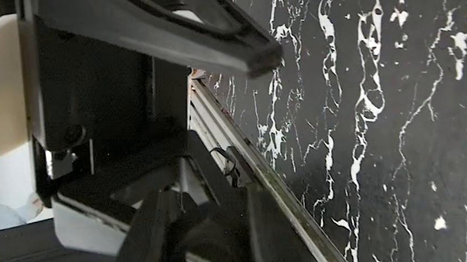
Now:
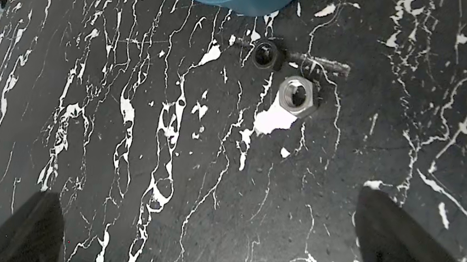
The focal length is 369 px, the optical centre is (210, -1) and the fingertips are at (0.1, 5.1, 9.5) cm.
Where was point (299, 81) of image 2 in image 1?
out of view
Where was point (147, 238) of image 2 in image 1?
[367, 145]
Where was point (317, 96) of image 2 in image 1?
out of view
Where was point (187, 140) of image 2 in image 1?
[391, 50]
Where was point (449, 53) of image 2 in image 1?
out of view
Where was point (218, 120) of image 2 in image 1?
[422, 25]
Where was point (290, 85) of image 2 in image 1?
out of view
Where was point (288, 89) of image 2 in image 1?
out of view
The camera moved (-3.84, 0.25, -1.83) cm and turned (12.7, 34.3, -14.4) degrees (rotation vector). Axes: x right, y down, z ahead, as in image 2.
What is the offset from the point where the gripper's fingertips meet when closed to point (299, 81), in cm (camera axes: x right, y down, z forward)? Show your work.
In image 1: out of view, so can't triangulate
Estimated depth ~ 24.6 cm
Right of the camera ~ 6.0 cm
Down from the camera ~ 5.2 cm
Offset = (right, down, depth) - fingertips = (6.0, 5.2, 24.6) - (0.1, 5.1, 9.5) = (5.9, 0.1, 15.1) cm
Would the fingertips close on that exact spot? no
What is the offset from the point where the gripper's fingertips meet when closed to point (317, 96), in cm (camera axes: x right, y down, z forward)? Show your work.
In image 1: out of view, so can't triangulate
Estimated depth ~ 24.6 cm
Right of the camera ~ 7.2 cm
Down from the camera ~ 6.1 cm
Offset = (right, down, depth) - fingertips = (7.2, 6.1, 24.6) - (0.1, 5.1, 9.5) = (7.1, 1.0, 15.1) cm
Would the fingertips close on that exact spot? no
